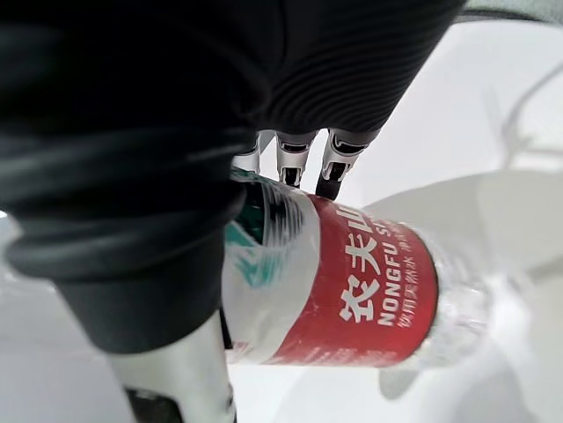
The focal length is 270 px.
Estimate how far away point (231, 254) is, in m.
0.072
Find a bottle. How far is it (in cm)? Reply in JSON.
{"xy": [331, 285], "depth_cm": 8.5}
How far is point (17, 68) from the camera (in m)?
0.034
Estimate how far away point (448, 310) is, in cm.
10.6
